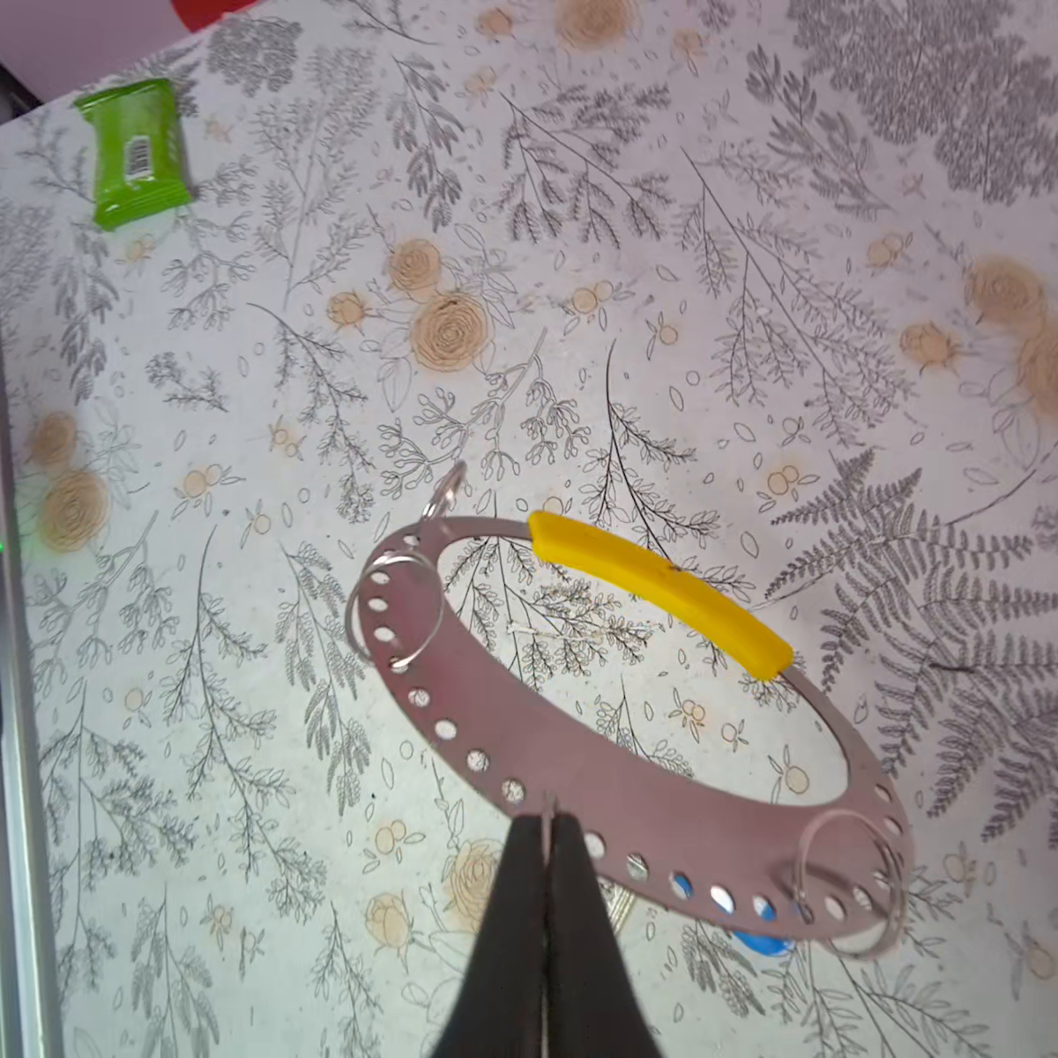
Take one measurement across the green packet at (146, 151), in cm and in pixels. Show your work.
Actual size ≈ 4.3 cm
Edge pixels: (98, 160), (181, 145)
Size in pixels = √((181 - 98)² + (160 - 145)²) = 84 px
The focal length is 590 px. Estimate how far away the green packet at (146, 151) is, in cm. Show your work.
Distance from the camera = focal length × actual size / size in pixels = 590 × 4.3 / 84 = 30.2 cm
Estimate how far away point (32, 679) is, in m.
0.274
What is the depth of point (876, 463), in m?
0.241
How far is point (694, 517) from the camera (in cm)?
24.6
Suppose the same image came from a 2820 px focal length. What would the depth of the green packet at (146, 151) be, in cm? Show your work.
Distance from the camera = focal length × actual size / size in pixels = 2820 × 4.3 / 84 = 144.4 cm
